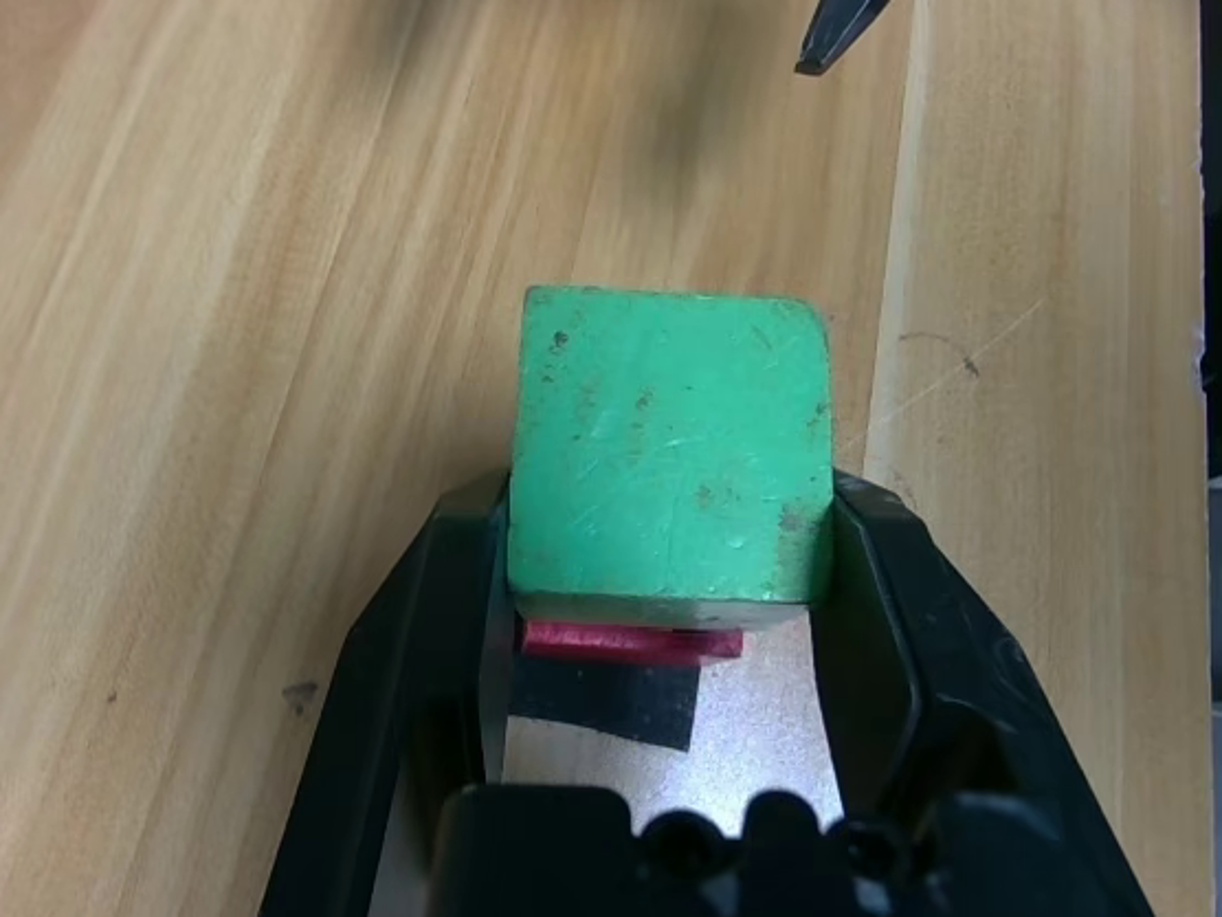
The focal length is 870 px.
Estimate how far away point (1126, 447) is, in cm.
22.2
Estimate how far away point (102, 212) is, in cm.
21.1
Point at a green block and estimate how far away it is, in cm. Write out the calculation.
Pixel: (673, 432)
Opposite edges: (515, 451), (831, 468)
Apparent size = √((831 - 515)² + (468 - 451)²) = 316 px
Actual size ≈ 3.9 cm
Distance from the camera = focal length × actual size / apparent size = 870 × 3.9 / 316 = 10.7 cm
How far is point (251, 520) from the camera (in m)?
0.195
